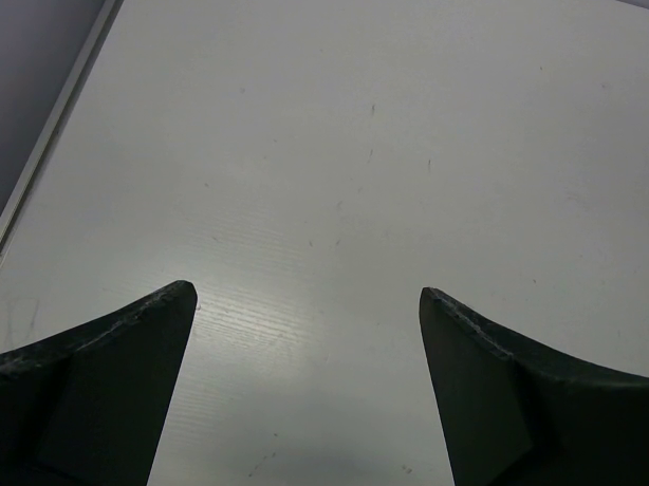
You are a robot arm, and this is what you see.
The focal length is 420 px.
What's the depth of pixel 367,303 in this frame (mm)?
Depth: 390 millimeters.

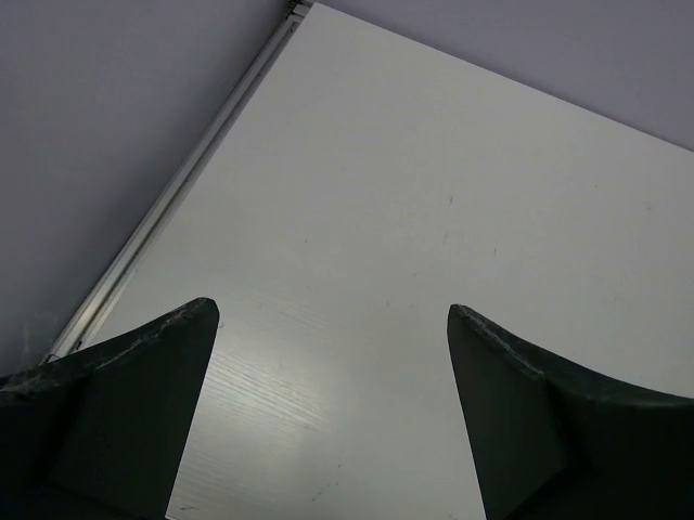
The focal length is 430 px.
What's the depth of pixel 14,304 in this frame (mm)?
Depth: 367 millimeters.

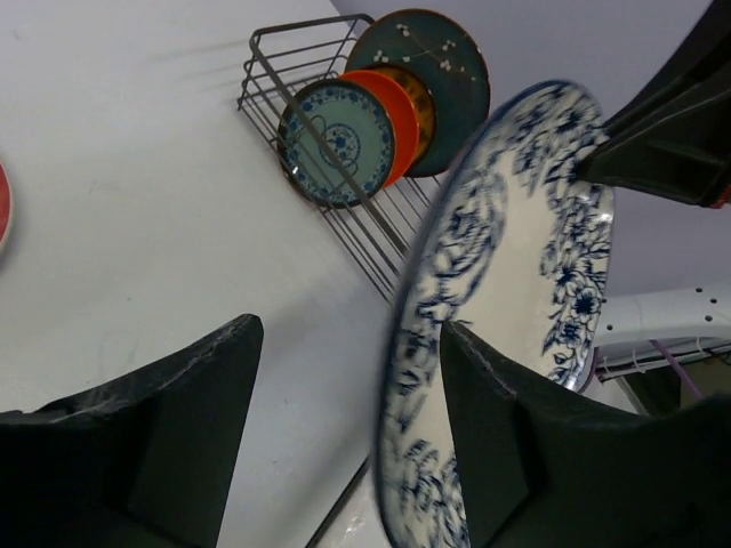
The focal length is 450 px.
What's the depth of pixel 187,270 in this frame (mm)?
Depth: 442 millimeters.

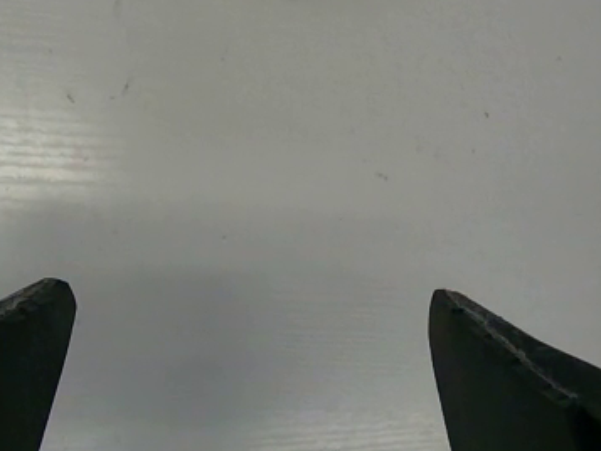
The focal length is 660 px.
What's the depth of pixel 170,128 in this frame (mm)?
Depth: 320 millimeters.

